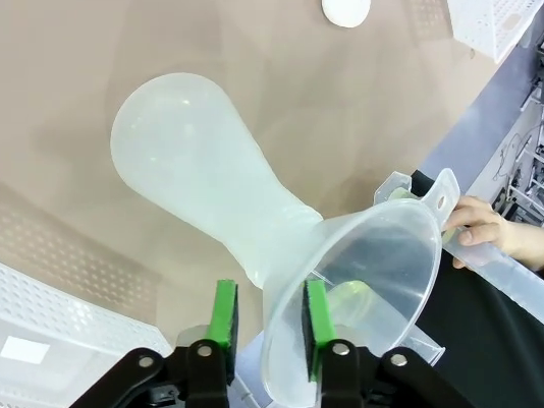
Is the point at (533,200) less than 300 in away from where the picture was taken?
Yes.
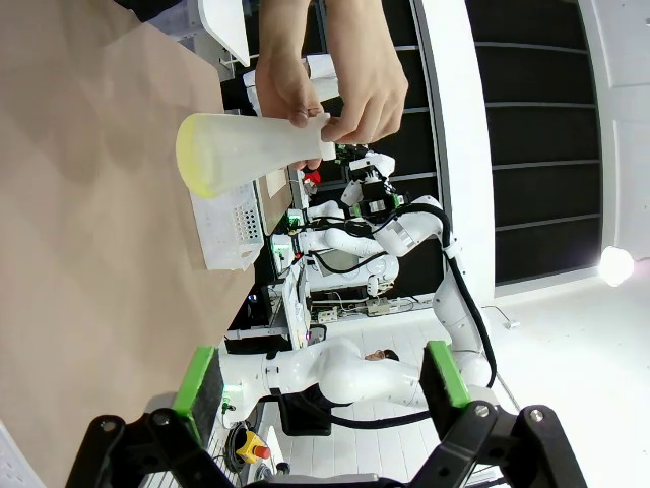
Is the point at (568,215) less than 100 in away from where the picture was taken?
No.
